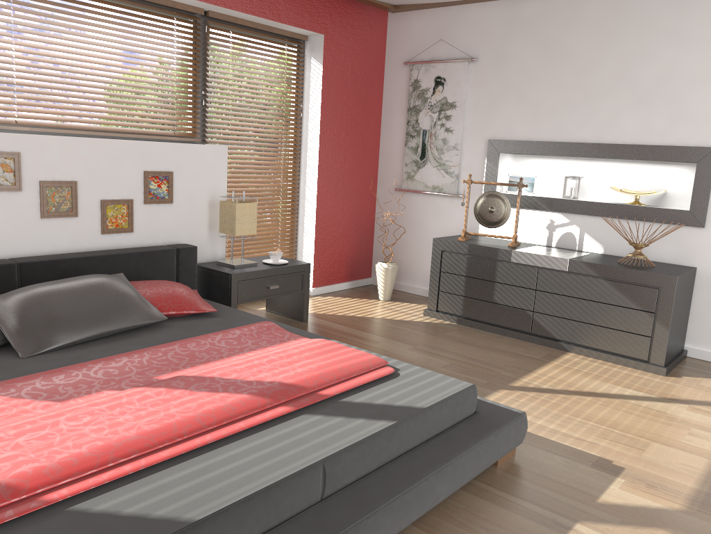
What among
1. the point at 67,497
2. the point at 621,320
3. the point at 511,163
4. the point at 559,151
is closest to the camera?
the point at 67,497

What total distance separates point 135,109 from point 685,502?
142 inches

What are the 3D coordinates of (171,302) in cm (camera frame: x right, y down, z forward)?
(-95, 18, 317)

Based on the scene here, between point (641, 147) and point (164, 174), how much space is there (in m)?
3.14

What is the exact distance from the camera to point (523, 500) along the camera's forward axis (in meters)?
2.24

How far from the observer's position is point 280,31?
15.4 feet

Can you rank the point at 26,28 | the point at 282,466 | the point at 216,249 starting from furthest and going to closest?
the point at 216,249 > the point at 26,28 > the point at 282,466

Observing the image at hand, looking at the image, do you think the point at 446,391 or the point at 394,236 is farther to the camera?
the point at 394,236

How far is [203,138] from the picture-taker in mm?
4381

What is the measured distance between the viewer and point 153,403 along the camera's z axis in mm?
2012

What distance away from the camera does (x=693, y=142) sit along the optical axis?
3973 millimetres

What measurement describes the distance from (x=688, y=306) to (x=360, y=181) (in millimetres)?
2773

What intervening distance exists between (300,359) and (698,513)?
1.57 meters

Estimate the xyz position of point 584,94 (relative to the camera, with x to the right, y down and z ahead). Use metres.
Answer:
(1.63, -1.23, 4.38)

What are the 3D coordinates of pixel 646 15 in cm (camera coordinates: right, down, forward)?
(192, -166, 407)

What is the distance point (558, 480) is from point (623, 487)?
245mm

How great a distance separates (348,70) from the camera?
512cm

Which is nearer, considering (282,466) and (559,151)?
(282,466)

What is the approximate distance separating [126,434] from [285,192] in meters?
3.45

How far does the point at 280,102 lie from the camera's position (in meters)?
4.93

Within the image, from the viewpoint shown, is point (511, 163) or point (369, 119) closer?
point (511, 163)

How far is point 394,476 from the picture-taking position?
1.98 meters

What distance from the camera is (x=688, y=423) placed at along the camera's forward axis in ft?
9.86
